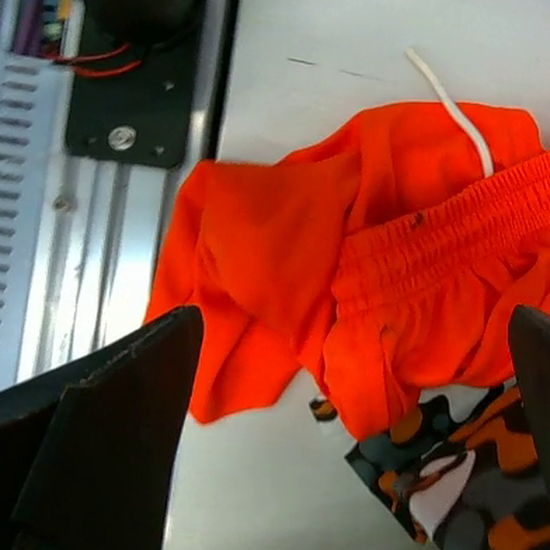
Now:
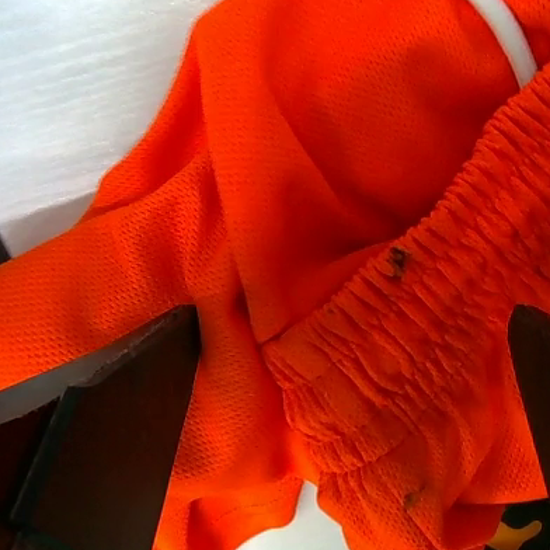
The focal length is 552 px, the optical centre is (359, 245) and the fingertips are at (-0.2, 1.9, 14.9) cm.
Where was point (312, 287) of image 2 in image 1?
[376, 221]
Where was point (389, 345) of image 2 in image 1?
[401, 256]
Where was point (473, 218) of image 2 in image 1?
[453, 219]
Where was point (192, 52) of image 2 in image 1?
[354, 121]
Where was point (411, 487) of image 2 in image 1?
[388, 324]
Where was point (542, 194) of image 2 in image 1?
[483, 225]
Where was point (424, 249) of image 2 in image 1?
[430, 221]
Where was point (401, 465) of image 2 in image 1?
[387, 313]
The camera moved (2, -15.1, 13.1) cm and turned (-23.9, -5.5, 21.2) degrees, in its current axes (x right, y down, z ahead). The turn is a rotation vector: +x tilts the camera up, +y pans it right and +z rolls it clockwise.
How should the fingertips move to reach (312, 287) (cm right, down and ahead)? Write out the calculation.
Same point in image 1: (376, 221)
Lens distortion: small
Without the rotation = (376, 221) rotated by (23.9, 5.5, -21.2) degrees = (377, -40)
Disparity in y = -40 - 287 = -327 px
Pixels from centre = -40 - 245 = -285 px
Depth = (focal length * move down - pixels from centre * move ahead) / disparity = (552 * (-15.1) - (-285) * 13.1) / (-327) = (-8335.2 - (-3733.5)) / (-327) = -4601.7 / (-327) = 14.1 cm
Right of the camera = (x - centre x) * depth / focal length = (312 - 359) * 14.1 / 552 = -1.2 cm
Down from the camera = (y - centre y) * depth / focal length = (287 - 245) * 14.1 / 552 = 1.1 cm
Offset = (right, down, depth) - fingertips = (-1.2, 1.1, 14.1) - (-0.2, 1.9, 14.9) = (-1.0, -0.8, -0.8) cm
Would closing now pinch that exact spot? maybe
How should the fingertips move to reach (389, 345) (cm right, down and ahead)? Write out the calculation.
Same point in image 1: (401, 256)
Lens distortion: small
Without the rotation = (401, 256) rotated by (23.9, 5.5, -21.2) degrees = (416, -11)
Disparity in y = -11 - 345 = -356 px
Pixels from centre = -11 - 245 = -256 px
Depth = (focal length * move down - pixels from centre * move ahead) / disparity = (552 * (-15.1) - (-256) * 13.1) / (-356) = (-8335.2 - (-3353.6)) / (-356) = -4981.6 / (-356) = 14.0 cm
Right of the camera = (x - centre x) * depth / focal length = (389 - 359) * 14.0 / 552 = 0.8 cm
Down from the camera = (y - centre y) * depth / focal length = (345 - 245) * 14.0 / 552 = 2.5 cm
Offset = (right, down, depth) - fingertips = (0.8, 2.5, 14.0) - (-0.2, 1.9, 14.9) = (1.0, 0.6, -0.9) cm
Would closing now pinch that exact spot? yes
